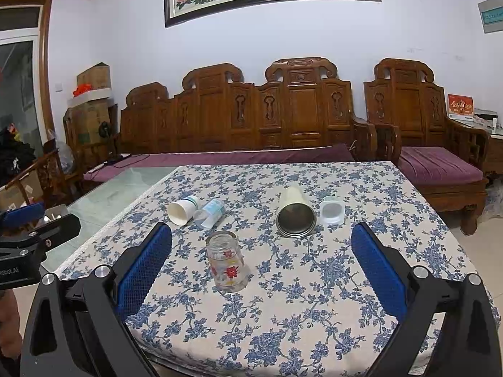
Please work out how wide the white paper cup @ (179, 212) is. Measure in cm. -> About 6.0 centimeters
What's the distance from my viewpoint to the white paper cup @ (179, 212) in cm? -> About 56.9 centimeters
